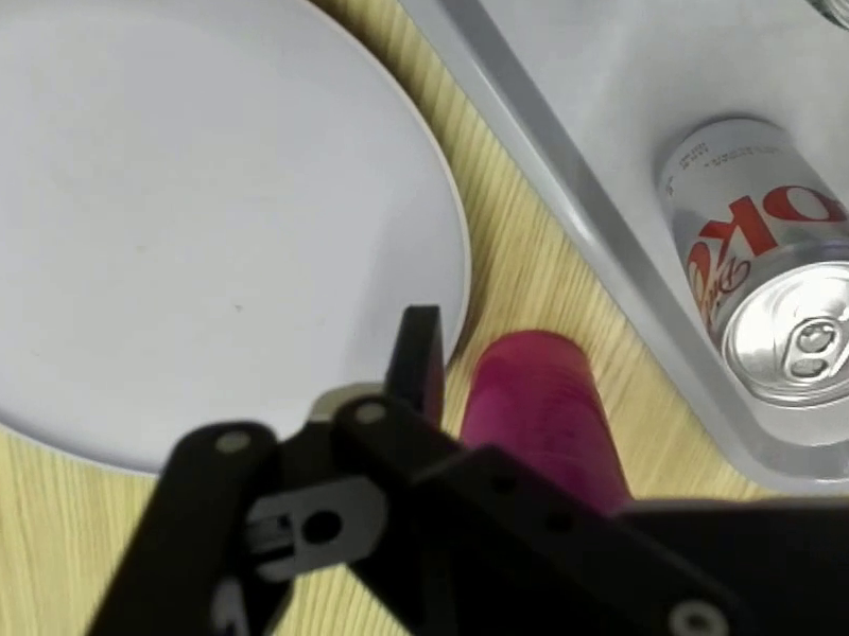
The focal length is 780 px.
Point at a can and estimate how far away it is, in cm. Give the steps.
Location: (787, 268)
Edges: (701, 320), (843, 206)
Size in pixels = √((843 - 701)² + (320 - 206)²) = 182 px
Physical size ≈ 5.6 cm
Depth = focal length × physical size / size in pixels = 780 × 5.6 / 182 = 24.0 cm
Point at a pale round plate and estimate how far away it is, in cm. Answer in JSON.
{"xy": [141, 215], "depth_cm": 32.4}
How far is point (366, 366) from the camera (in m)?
0.364
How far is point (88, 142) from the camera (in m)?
0.307
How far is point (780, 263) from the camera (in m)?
0.225
